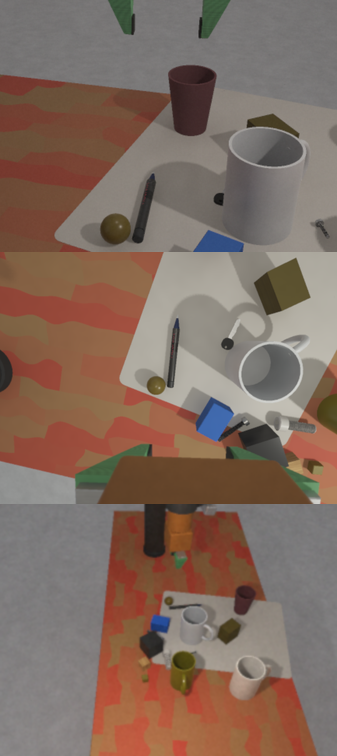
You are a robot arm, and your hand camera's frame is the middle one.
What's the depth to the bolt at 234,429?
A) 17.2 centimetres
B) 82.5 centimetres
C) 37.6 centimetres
C) 37.6 centimetres
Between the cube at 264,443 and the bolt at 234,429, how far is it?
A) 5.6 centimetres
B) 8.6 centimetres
A) 5.6 centimetres
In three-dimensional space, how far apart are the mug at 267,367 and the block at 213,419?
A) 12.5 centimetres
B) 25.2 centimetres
A) 12.5 centimetres
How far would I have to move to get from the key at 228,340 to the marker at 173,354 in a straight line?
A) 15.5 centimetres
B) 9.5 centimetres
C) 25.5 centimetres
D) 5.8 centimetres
B) 9.5 centimetres
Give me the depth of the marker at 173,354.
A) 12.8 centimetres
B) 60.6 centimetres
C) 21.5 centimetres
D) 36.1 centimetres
D) 36.1 centimetres
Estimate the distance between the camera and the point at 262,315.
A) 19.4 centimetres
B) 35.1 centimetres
B) 35.1 centimetres
